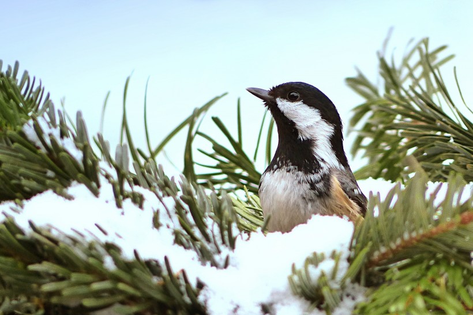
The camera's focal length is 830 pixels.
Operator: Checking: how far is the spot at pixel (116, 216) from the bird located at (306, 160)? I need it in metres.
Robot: Around 0.100 metres.
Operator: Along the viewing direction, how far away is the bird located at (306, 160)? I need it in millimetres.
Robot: Around 257 millimetres.
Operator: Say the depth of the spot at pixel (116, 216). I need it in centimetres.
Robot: Around 16.9 centimetres.
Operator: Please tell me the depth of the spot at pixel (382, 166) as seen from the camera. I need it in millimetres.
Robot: Around 251 millimetres.
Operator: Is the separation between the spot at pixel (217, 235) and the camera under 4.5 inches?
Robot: No.
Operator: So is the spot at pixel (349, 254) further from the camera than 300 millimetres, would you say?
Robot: No.
